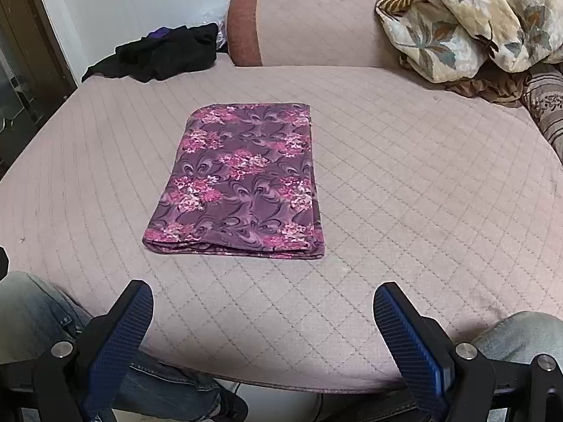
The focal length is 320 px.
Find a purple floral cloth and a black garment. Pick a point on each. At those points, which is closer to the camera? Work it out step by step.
Purple floral cloth: pixel (238, 193), depth: about 42.6 cm
Black garment: pixel (187, 49), depth: about 75.4 cm
Comparison: 42.6 < 75.4
Closer: purple floral cloth
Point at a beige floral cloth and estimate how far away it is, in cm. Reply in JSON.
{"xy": [470, 12], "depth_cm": 47.0}
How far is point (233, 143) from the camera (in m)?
0.486
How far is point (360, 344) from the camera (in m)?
0.309
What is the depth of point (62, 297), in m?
0.327
